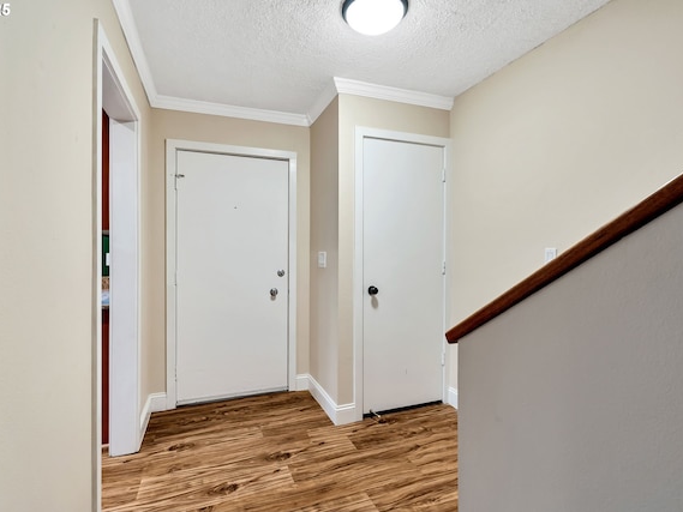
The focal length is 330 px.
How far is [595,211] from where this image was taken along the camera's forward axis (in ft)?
5.43

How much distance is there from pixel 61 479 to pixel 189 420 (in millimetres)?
1563

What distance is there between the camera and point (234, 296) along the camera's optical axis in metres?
2.73

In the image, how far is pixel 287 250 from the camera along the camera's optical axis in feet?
9.42

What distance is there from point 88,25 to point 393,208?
188 cm

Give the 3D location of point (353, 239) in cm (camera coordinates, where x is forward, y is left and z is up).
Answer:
(235, -9, 12)

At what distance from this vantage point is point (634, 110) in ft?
4.91

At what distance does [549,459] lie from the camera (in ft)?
2.40

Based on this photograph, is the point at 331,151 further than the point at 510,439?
Yes

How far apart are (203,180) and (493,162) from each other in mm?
2180

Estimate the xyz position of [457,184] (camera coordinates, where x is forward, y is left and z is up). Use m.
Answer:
(2.56, -0.90, 0.56)

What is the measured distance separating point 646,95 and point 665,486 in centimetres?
164

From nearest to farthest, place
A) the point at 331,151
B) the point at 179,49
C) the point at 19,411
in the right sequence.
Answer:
the point at 19,411, the point at 179,49, the point at 331,151

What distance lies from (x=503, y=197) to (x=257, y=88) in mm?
1874

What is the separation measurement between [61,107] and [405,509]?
2079mm

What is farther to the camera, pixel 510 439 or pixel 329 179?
pixel 329 179

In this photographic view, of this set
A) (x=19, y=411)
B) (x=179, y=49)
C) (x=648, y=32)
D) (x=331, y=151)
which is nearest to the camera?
(x=19, y=411)

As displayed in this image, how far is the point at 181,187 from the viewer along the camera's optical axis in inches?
101

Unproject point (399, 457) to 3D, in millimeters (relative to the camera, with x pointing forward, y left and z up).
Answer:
(1951, -341, -1197)

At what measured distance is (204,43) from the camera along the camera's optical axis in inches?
73.6

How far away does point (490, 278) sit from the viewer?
228cm

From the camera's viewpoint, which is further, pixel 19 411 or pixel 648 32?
pixel 648 32

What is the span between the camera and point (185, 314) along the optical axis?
102 inches
